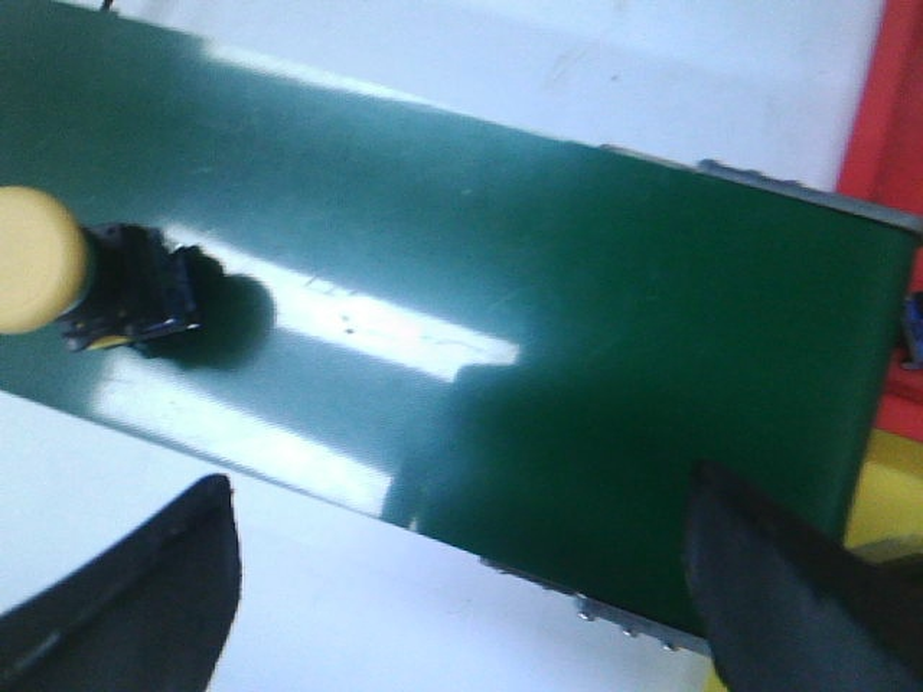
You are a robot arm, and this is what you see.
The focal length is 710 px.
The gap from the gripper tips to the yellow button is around 11.7 centimetres.
